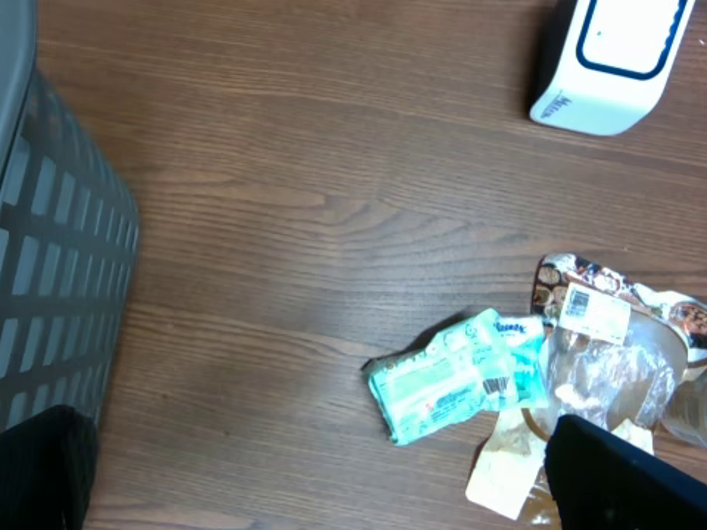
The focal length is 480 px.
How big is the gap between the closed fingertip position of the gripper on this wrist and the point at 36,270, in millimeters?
177

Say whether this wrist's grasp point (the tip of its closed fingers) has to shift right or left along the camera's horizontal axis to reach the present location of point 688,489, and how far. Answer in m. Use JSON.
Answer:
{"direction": "right", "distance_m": 0.054}

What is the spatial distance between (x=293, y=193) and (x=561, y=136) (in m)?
0.254

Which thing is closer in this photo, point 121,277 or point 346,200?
point 121,277

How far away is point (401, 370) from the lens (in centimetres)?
38.9

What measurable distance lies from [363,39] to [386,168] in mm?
125

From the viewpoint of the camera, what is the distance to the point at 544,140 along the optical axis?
0.455 metres

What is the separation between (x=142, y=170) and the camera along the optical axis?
410 millimetres

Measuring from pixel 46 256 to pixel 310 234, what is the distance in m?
0.235

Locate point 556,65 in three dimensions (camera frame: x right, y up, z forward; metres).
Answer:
(0.166, 0.164, 0.406)

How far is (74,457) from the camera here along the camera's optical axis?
8.9 cm

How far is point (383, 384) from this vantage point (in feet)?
1.268

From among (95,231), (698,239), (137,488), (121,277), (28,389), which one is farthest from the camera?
(698,239)

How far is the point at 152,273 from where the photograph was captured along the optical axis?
402 millimetres

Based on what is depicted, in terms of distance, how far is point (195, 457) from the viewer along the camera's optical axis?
39.2 centimetres

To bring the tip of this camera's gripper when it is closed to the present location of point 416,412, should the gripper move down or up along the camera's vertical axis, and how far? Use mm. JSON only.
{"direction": "down", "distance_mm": 84}

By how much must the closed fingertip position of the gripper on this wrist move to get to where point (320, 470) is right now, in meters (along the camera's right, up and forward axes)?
(-0.021, -0.141, 0.309)

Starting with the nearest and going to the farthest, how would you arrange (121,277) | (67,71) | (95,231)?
(95,231)
(121,277)
(67,71)

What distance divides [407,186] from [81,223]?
27.5cm

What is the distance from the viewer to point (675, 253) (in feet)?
1.502

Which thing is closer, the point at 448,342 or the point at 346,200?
the point at 448,342

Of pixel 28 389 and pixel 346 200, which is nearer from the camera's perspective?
pixel 28 389

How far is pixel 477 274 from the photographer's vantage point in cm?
43.5

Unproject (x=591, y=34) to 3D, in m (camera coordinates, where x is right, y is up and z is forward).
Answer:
(0.187, 0.182, 0.391)

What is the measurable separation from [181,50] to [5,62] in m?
0.317

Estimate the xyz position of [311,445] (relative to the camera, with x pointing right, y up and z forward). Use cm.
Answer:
(-3.6, -15.4, 40.5)

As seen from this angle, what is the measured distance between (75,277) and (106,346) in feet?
0.373
